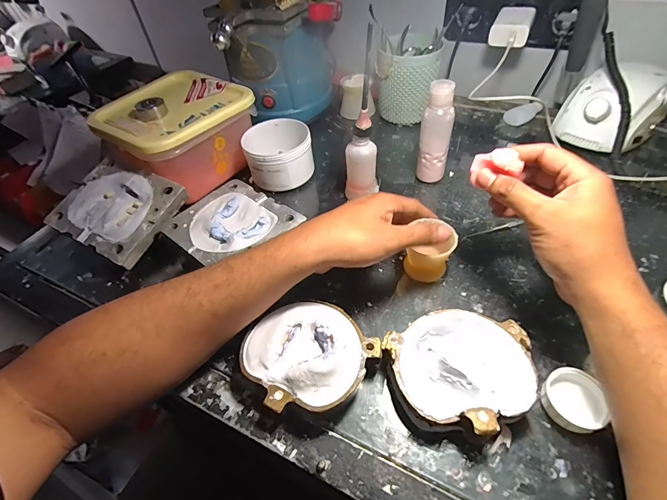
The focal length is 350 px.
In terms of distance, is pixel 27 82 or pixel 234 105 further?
pixel 27 82

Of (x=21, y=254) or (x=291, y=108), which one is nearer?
(x=21, y=254)

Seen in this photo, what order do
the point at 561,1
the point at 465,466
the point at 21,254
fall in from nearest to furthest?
the point at 465,466
the point at 21,254
the point at 561,1

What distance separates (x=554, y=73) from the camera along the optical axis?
1.892 feet

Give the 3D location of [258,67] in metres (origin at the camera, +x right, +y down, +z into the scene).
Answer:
(-0.114, -0.278, 0.532)

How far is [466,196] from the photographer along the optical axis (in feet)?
1.487

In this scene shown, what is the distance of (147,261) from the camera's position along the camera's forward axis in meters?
0.437

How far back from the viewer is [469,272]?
1.224 ft

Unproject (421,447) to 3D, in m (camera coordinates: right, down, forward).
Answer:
(0.068, 0.152, 0.268)

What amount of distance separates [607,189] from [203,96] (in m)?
0.484

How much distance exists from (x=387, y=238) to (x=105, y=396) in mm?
246

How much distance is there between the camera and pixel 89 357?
0.243 m

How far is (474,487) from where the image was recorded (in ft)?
0.823

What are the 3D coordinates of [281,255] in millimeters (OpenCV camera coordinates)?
(-42, 4, 283)

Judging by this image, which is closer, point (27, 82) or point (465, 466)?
point (465, 466)

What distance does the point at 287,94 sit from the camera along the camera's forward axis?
0.554 m

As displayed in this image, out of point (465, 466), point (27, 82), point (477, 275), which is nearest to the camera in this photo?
point (465, 466)

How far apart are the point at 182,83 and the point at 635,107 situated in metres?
0.614

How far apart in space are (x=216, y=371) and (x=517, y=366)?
25.7 centimetres

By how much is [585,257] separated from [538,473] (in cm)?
15.9

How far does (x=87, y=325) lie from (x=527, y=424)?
339 mm

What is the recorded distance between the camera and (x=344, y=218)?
0.984ft

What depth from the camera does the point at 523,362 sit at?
277 mm
